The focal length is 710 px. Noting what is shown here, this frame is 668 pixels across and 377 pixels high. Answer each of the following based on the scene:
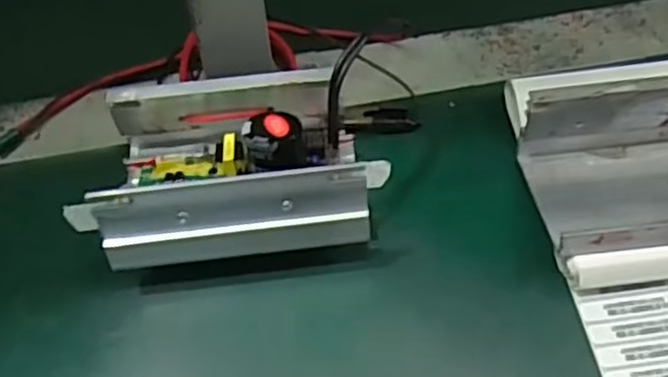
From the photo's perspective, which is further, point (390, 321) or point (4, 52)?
point (4, 52)

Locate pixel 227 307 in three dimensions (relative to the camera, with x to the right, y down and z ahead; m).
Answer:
(-0.055, 0.062, 0.366)

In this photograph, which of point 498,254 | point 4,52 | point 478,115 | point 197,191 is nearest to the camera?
point 197,191

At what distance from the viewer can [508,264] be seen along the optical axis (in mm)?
370

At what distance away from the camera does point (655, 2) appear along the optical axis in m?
0.477

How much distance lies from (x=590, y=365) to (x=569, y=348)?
1.2cm

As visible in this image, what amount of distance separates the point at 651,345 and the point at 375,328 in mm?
135

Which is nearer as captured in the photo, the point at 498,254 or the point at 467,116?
the point at 498,254

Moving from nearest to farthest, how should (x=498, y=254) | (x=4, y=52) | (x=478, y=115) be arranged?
(x=498, y=254) → (x=478, y=115) → (x=4, y=52)

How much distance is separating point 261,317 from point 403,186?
0.365 ft

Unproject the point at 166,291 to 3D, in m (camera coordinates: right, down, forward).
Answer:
(-0.089, 0.055, 0.376)

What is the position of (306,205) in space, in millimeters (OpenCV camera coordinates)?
(-13, 8, 342)

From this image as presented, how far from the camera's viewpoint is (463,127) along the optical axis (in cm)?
42.6

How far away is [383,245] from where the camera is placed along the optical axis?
38.2cm

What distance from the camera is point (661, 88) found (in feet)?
1.210

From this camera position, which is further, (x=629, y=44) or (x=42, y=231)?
(x=629, y=44)

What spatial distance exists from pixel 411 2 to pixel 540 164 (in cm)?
21.5

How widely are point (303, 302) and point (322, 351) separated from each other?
29mm

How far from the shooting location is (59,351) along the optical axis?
0.361 m

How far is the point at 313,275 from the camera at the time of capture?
374mm

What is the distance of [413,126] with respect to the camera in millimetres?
423

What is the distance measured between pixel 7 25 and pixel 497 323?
0.893m

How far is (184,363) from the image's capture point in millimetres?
349
